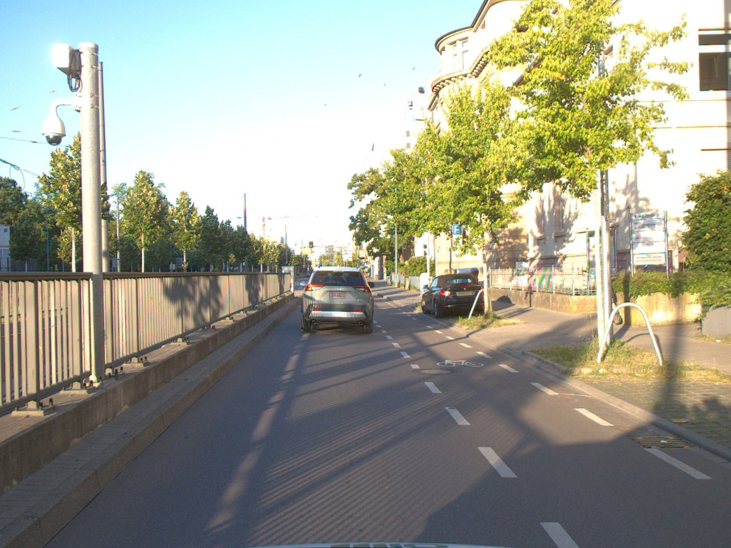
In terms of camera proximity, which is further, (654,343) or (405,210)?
(405,210)

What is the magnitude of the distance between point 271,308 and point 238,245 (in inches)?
1751

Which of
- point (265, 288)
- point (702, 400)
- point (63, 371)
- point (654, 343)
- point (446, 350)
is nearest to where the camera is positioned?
point (63, 371)

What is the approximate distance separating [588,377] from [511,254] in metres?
32.4

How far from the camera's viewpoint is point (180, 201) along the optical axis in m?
46.5

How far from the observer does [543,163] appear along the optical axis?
12.0 meters

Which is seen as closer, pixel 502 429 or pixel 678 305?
pixel 502 429

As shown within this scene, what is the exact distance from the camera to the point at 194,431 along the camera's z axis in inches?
272

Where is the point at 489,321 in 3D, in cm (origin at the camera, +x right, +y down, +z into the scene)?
(346, 126, 2076)

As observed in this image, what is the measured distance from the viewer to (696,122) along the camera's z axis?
2285 centimetres

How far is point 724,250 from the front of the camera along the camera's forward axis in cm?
1765

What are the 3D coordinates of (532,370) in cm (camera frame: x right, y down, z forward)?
(261, 144, 1161)

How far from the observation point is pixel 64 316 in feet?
19.9

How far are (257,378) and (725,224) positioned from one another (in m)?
12.6

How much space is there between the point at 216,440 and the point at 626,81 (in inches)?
337

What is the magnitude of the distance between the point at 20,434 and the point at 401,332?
14906 millimetres

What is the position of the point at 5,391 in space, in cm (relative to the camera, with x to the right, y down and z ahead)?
(-240, 75, 487)

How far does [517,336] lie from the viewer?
16.6 m

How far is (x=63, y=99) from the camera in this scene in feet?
22.7

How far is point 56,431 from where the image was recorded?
5.29 m

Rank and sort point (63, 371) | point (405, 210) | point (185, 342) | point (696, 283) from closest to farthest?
point (63, 371) < point (185, 342) < point (696, 283) < point (405, 210)

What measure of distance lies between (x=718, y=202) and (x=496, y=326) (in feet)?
20.1

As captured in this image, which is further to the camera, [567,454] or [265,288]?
[265,288]
